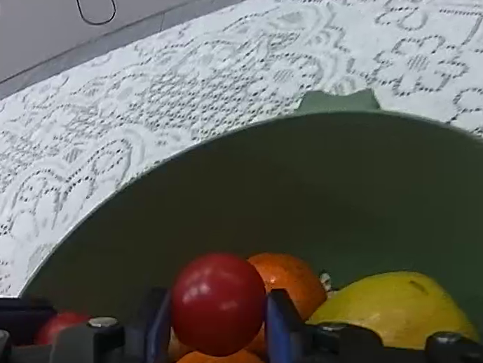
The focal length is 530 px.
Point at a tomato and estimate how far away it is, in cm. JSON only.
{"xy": [217, 291], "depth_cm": 13.4}
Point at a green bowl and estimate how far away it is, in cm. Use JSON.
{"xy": [357, 193], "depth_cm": 19.6}
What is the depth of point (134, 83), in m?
0.459
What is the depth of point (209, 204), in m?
0.211
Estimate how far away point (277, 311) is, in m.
0.121
